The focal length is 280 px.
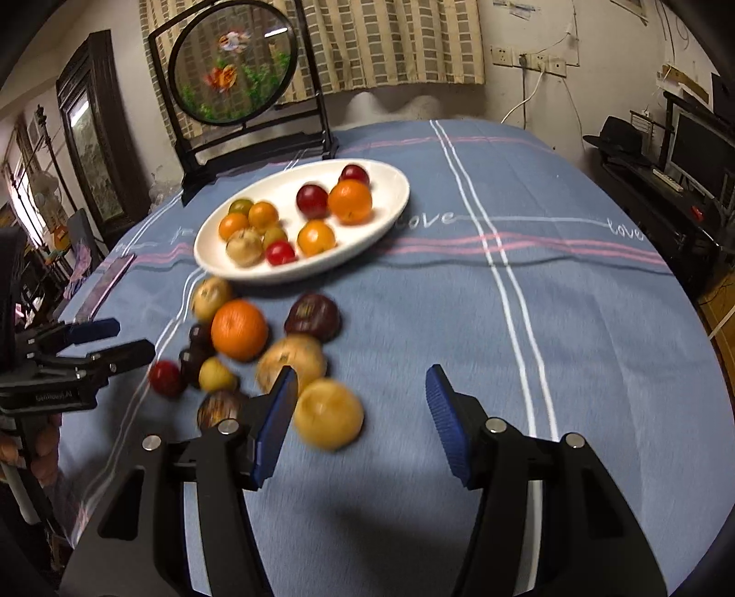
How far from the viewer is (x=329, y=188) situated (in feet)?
1.197

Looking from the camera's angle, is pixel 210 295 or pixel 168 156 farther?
pixel 168 156

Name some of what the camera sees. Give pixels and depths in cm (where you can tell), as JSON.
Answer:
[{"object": "white oval plate", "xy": [391, 202]}, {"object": "red plum", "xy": [166, 378], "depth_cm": 16.8}, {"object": "round painted screen", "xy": [234, 69]}]

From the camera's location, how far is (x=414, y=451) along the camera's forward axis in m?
0.133

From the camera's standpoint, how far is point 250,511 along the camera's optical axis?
117 mm

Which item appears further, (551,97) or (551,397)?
(551,97)

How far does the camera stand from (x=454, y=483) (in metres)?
0.116

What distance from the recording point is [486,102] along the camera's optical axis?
2.757 feet

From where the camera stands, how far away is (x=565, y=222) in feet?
0.765

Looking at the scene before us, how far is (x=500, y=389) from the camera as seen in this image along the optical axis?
0.480 feet

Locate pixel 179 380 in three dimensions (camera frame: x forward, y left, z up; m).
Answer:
(0.176, 0.141, -0.062)

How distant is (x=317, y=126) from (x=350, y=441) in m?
1.211

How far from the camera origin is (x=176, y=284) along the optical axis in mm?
283

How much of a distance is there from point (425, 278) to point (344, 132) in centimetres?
55.8

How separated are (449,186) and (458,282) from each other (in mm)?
167

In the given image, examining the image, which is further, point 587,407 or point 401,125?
point 401,125

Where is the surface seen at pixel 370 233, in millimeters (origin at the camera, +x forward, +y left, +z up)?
(224, -5, 54)

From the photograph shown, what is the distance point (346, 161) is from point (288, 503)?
396mm
